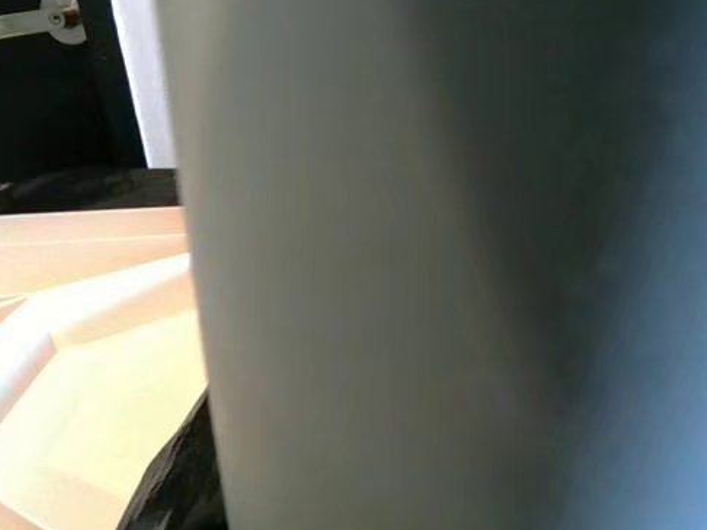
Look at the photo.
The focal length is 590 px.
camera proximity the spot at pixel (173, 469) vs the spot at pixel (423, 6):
the spot at pixel (423, 6)
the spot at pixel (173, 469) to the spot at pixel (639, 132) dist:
0.058 m
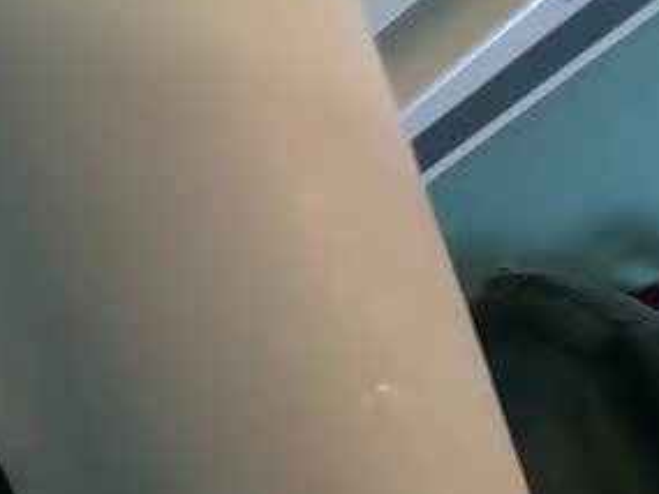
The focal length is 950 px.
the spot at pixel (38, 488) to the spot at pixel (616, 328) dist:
0.043 m
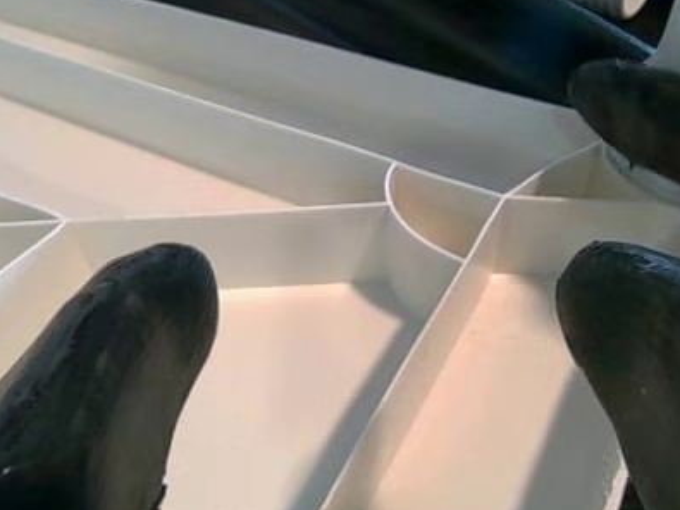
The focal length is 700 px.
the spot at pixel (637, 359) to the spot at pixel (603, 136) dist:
0.131 m
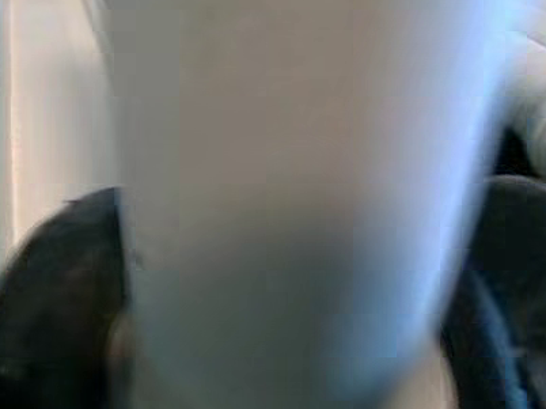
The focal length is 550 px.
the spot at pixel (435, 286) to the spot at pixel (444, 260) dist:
0.003 m
